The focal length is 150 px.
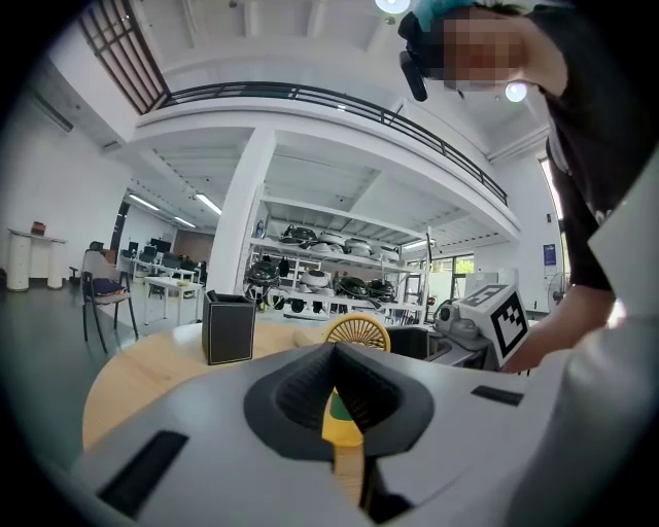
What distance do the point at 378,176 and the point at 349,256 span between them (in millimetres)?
1399

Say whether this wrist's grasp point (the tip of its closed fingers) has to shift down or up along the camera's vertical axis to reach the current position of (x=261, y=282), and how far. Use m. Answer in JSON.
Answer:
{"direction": "down", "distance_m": 0.114}

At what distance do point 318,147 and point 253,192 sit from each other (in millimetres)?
922

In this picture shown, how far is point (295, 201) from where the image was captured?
1.416 metres

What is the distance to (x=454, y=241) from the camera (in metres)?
4.138

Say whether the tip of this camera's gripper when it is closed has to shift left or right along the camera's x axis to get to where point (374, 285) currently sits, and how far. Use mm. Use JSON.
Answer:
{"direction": "right", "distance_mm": 513}

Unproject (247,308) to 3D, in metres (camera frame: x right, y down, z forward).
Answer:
(-0.154, 0.083, 0.264)

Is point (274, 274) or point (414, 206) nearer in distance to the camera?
point (274, 274)

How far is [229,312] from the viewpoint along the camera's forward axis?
237 millimetres

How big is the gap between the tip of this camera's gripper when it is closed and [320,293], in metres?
1.442

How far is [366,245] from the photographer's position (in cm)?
166.0

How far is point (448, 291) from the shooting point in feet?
14.676

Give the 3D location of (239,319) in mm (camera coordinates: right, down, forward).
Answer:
(-163, 101, 247)

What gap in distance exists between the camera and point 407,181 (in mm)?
1864

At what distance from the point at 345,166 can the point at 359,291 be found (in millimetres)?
1846

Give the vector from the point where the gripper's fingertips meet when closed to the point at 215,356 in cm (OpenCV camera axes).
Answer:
(-19.8, 10.1, 9.1)

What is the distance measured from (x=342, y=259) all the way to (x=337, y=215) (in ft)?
1.516

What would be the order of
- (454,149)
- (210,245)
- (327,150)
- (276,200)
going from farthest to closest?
(210,245) → (454,149) → (327,150) → (276,200)

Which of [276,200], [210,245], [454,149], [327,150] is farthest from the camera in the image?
[210,245]

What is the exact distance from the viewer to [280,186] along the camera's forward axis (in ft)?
9.311

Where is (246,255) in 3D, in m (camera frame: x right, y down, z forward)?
(-0.751, -0.071, 1.299)

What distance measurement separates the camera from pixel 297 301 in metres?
1.945

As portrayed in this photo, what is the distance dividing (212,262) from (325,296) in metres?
1.054

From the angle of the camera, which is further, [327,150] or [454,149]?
[454,149]

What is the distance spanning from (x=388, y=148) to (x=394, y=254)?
1.294 m

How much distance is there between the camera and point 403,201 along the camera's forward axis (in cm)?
275.2

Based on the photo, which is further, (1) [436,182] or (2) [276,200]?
(1) [436,182]
